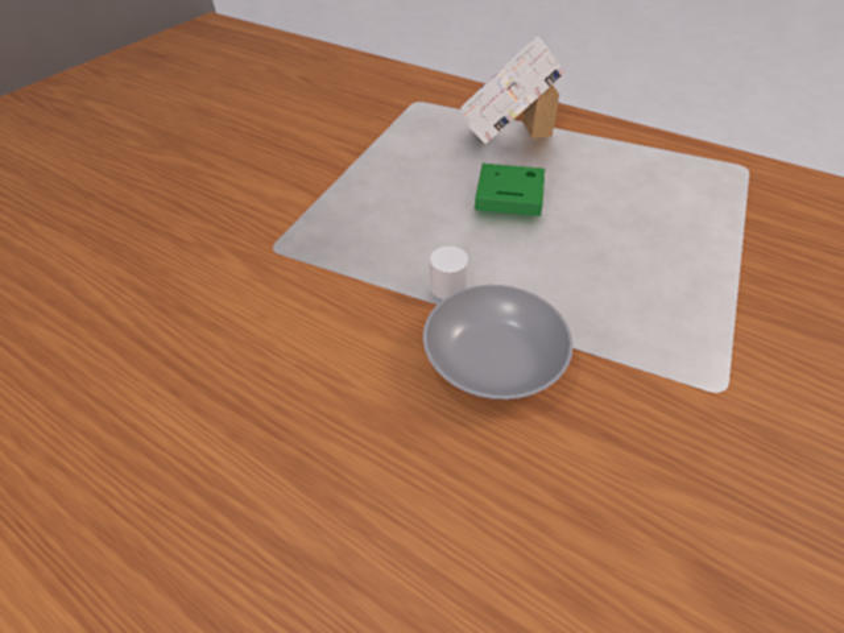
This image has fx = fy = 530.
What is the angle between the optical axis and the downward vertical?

42 degrees.

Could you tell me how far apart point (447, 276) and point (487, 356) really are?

93 mm.

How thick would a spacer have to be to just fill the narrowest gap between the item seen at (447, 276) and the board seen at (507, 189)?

123 mm.

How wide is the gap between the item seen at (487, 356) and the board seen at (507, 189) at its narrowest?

165 mm.

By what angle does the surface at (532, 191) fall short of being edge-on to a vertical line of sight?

90 degrees.

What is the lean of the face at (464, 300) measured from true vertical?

32 degrees.

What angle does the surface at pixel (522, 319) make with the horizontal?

38 degrees.

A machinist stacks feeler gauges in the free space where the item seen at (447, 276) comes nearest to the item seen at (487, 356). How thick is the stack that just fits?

19 mm.

